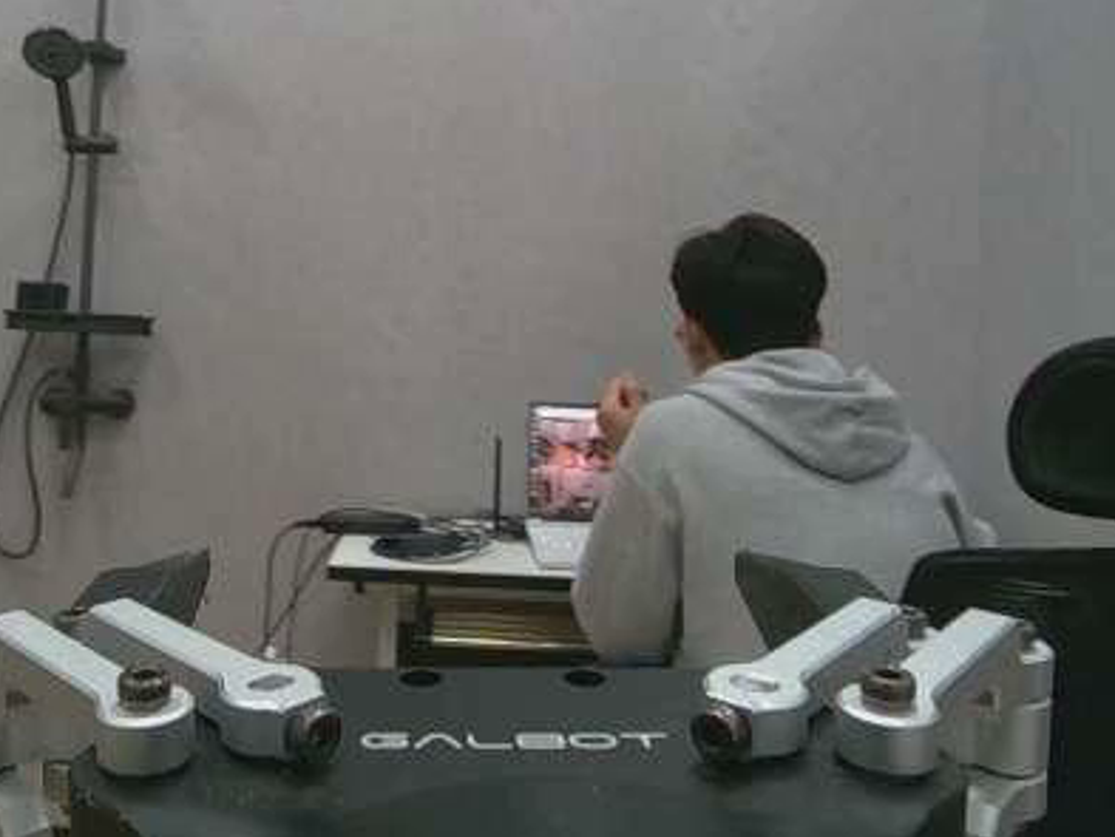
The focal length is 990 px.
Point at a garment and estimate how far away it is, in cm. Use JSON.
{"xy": [784, 452], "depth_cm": 106.9}
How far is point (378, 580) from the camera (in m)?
1.52
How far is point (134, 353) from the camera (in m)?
1.97
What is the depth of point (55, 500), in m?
1.96
